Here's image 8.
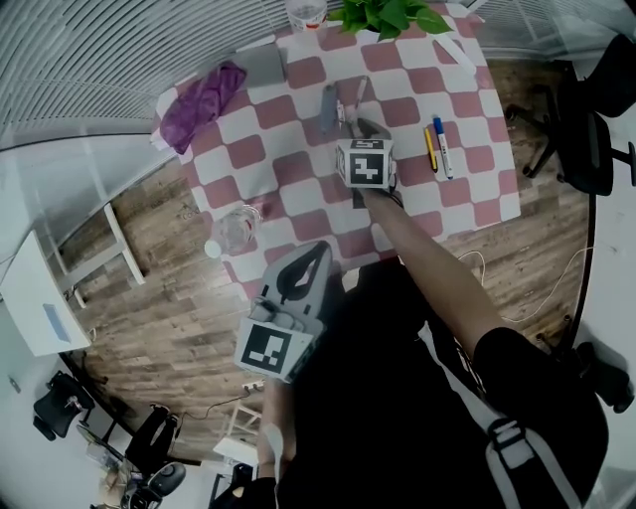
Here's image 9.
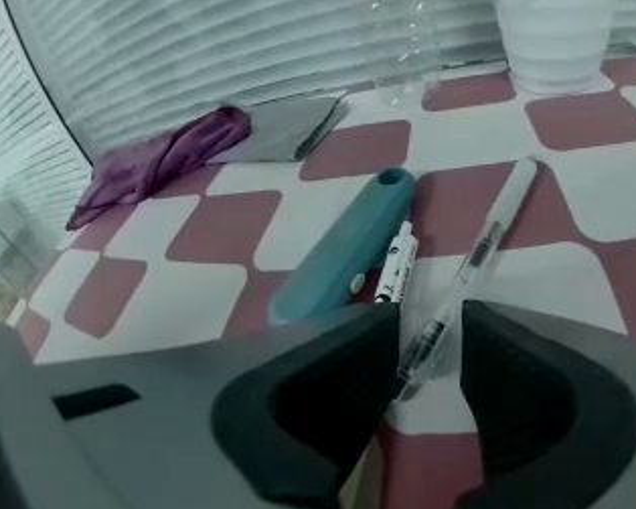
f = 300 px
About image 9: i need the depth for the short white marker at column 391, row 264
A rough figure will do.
approx. 14 centimetres
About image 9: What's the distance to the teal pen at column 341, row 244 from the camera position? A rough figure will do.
approx. 15 centimetres
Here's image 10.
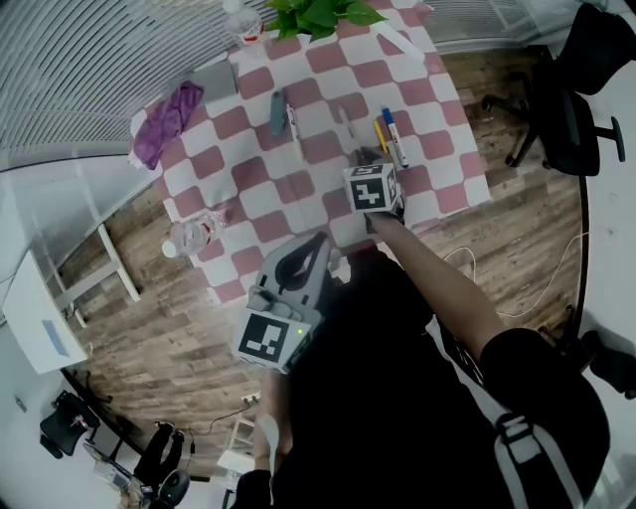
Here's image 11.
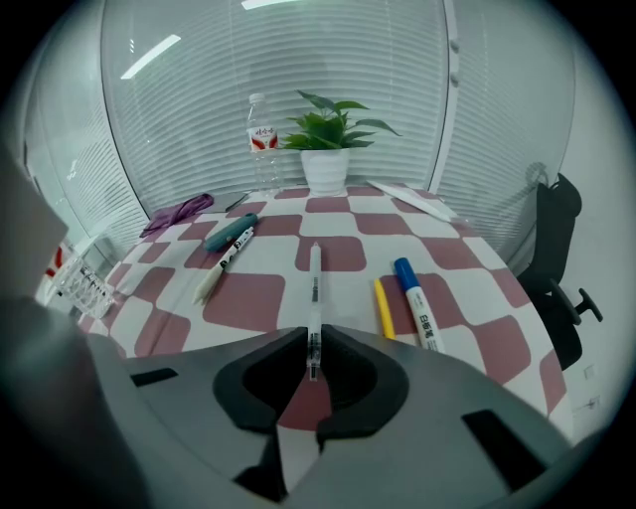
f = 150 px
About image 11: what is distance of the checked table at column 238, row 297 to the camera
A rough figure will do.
approx. 14 centimetres
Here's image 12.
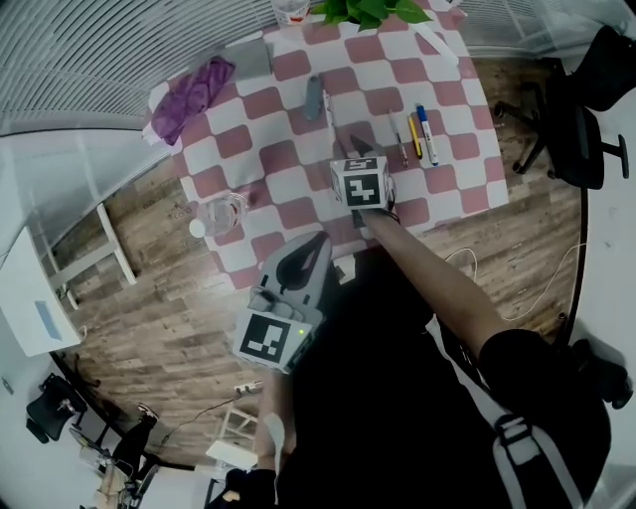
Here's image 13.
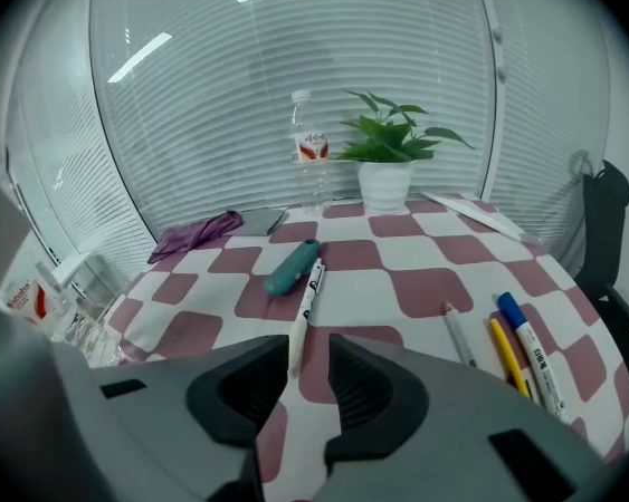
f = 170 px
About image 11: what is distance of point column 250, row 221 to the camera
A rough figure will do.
approx. 24 centimetres
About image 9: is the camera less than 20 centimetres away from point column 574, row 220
yes
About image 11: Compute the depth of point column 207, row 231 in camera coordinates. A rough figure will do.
approx. 25 centimetres
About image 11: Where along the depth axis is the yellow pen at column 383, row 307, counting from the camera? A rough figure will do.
approx. 12 centimetres
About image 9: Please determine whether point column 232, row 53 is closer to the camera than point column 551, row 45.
no
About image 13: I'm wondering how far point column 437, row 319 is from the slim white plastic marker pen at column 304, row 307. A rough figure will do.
approx. 13 centimetres
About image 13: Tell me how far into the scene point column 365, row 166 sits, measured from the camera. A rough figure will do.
approx. 26 centimetres
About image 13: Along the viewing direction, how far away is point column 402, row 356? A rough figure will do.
approx. 7 centimetres
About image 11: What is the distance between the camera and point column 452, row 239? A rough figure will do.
approx. 19 centimetres
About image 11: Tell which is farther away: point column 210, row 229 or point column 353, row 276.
point column 210, row 229
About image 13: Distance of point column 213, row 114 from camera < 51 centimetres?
yes
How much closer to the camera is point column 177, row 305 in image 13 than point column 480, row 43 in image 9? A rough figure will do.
5 centimetres
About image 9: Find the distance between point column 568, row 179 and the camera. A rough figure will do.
approx. 13 centimetres
